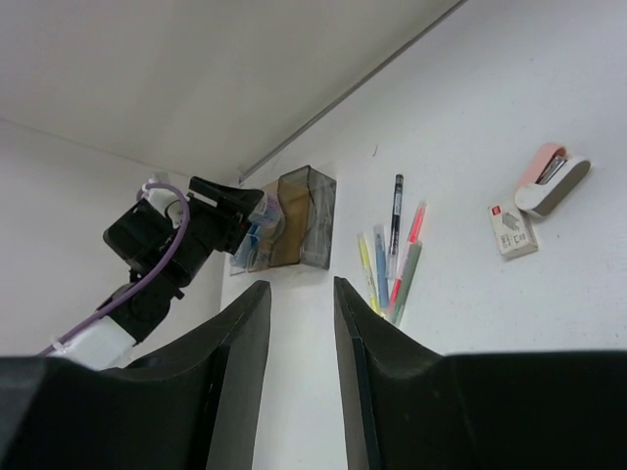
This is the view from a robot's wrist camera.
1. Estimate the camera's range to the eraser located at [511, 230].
From the viewpoint of this photo, the eraser located at [511, 230] is 37.0 cm away.
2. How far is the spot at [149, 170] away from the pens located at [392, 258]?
In the real scene, the spot at [149, 170] and the pens located at [392, 258] are separated by 70.6 cm, point to point.
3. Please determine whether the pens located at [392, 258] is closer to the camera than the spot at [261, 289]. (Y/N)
N
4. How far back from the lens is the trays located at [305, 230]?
The camera sees the trays located at [305, 230] at a depth of 59.6 cm.
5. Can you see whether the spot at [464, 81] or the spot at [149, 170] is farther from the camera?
Between the spot at [464, 81] and the spot at [149, 170], the one lying at greater depth is the spot at [149, 170].
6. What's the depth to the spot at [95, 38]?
The spot at [95, 38] lies at roughly 60.3 cm from the camera.
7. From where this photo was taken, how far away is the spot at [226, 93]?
Looking through the camera, the spot at [226, 93] is about 71.5 cm away.
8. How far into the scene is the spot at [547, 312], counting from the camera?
From the viewpoint of this photo, the spot at [547, 312] is 34.2 cm away.
